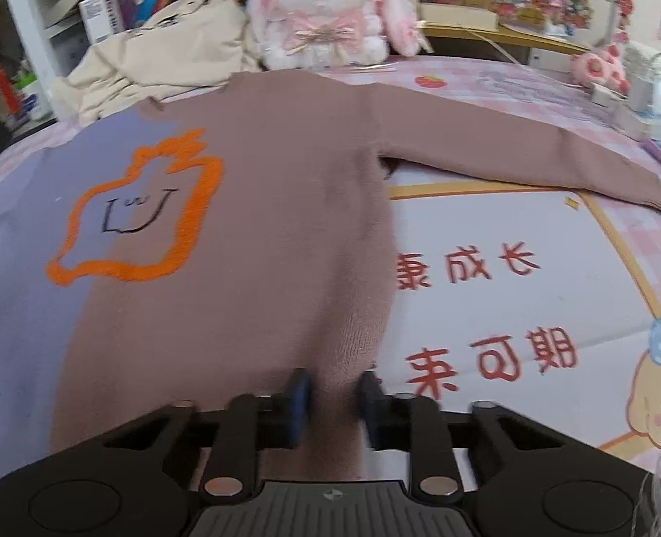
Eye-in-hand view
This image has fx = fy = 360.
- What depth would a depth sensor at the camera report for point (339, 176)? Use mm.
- It's about 225 mm away.
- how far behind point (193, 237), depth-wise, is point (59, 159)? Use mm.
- Roughly 84 mm farther from the camera.
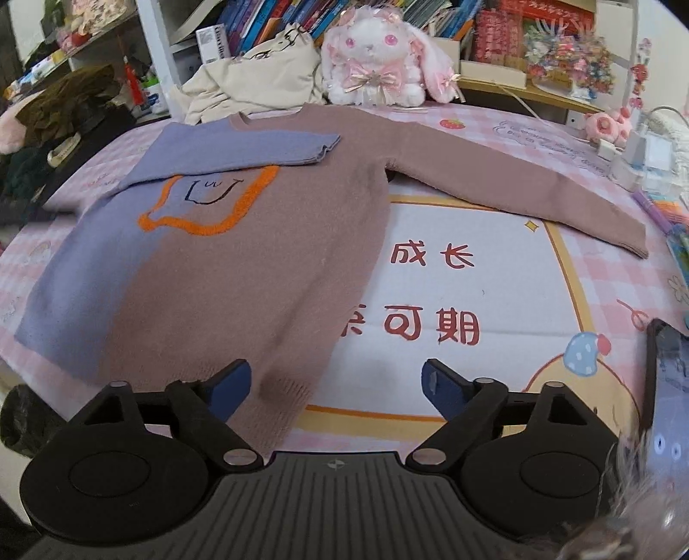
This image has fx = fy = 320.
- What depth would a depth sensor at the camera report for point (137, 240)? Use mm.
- It's about 278 mm away.
